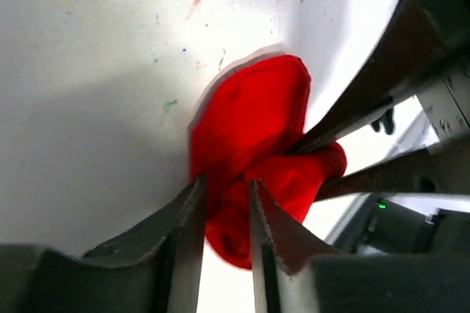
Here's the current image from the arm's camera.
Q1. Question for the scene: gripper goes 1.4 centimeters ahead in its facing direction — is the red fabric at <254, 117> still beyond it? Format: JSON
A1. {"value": true}

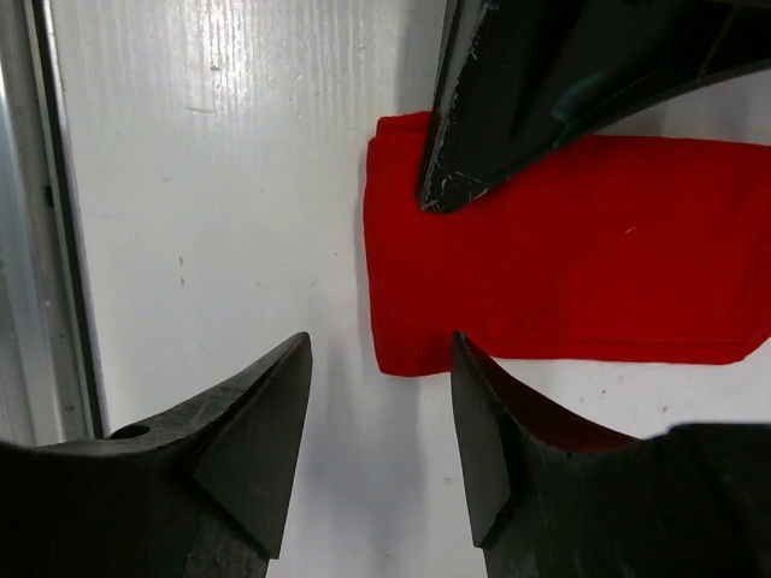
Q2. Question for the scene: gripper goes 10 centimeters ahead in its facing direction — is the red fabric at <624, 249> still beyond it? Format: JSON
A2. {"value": false}

